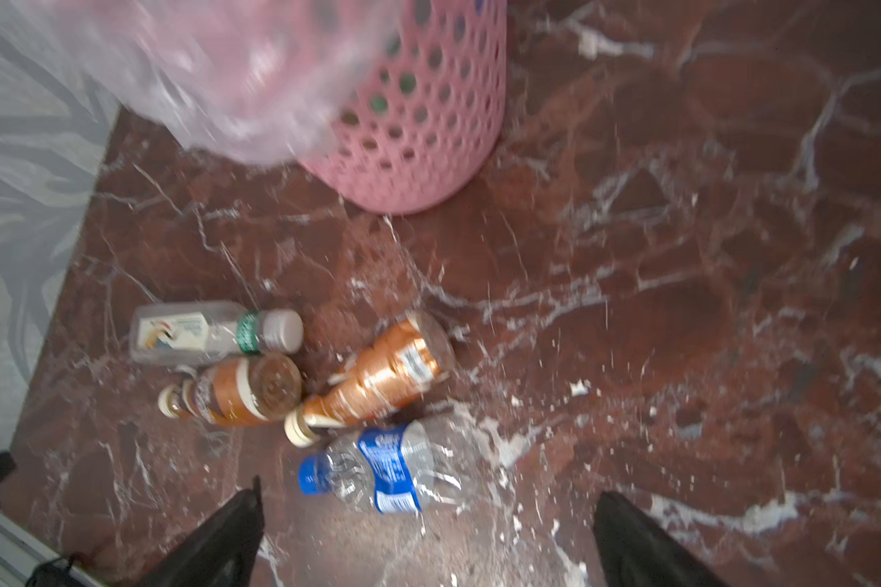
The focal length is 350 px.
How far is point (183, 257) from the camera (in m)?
0.437
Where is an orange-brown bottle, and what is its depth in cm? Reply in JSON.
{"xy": [247, 390], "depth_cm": 29.1}
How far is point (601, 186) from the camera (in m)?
0.294
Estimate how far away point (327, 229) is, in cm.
37.5
